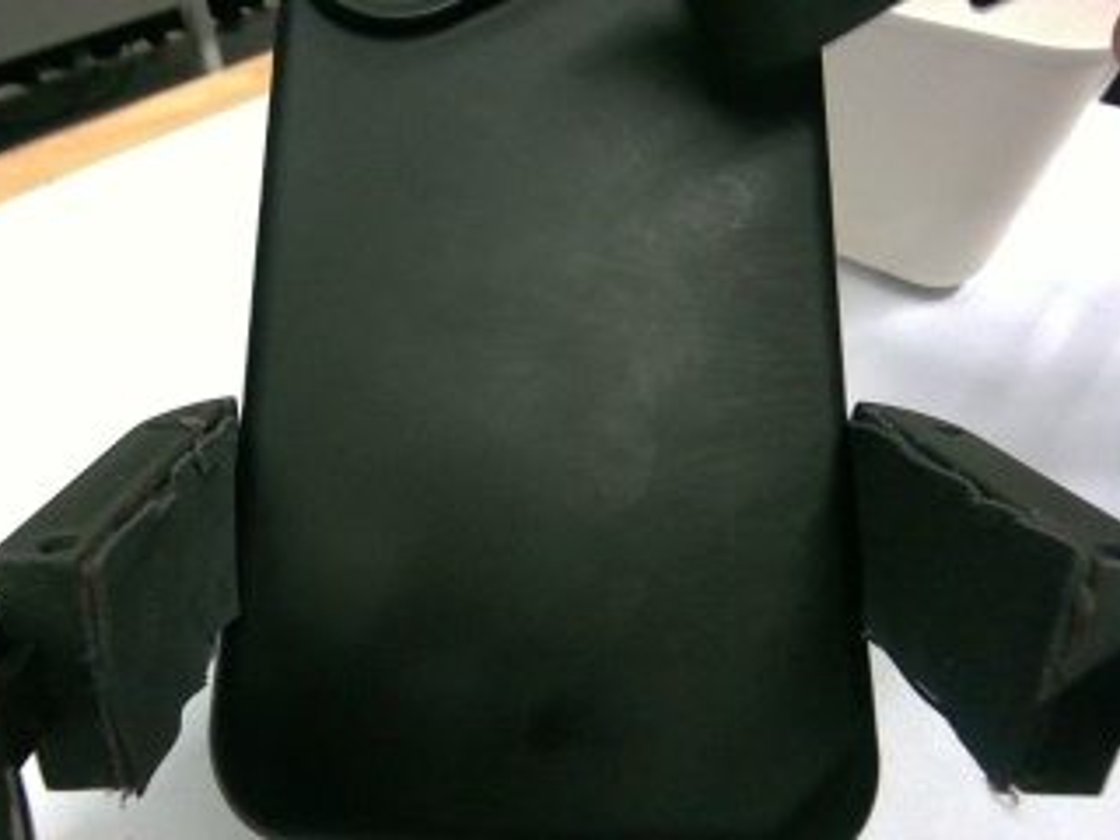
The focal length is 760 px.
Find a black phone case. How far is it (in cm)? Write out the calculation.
Location: (544, 656)
Endpoints: (246, 418), (841, 418)
Size in the image = 841 - 246 = 595 px
Physical size ~ 6.8 cm
Distance from the camera = focal length * physical size / size in the image = 760 * 6.8 / 595 = 8.7 cm
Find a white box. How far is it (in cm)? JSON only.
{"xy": [960, 85], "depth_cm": 23.5}
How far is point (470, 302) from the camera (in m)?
0.088
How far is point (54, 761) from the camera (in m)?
0.065
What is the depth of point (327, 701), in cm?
8.0
